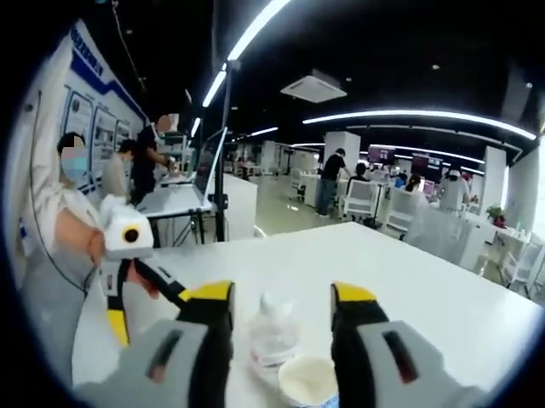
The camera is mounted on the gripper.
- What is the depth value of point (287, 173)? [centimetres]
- Roughly 590.9 centimetres from the viewpoint.
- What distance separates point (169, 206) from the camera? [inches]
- The camera is 19.2 inches from point (169, 206).
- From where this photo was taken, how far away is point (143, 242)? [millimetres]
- 188 millimetres or so.
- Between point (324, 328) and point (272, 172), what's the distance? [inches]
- About 224.6 inches apart.
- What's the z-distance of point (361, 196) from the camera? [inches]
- It's about 103.9 inches away.
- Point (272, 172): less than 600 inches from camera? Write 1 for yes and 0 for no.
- 1
